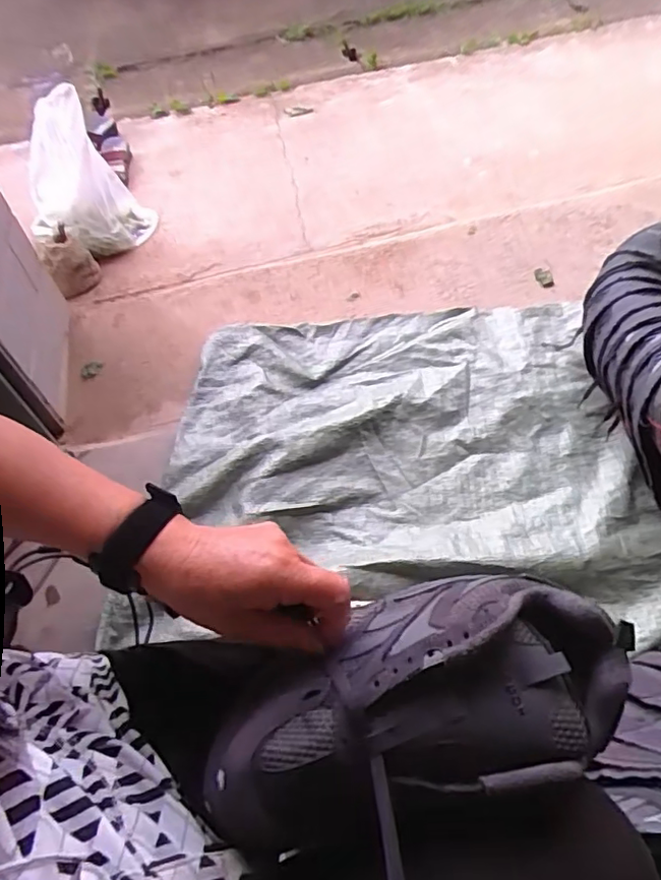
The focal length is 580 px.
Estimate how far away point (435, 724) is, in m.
0.30
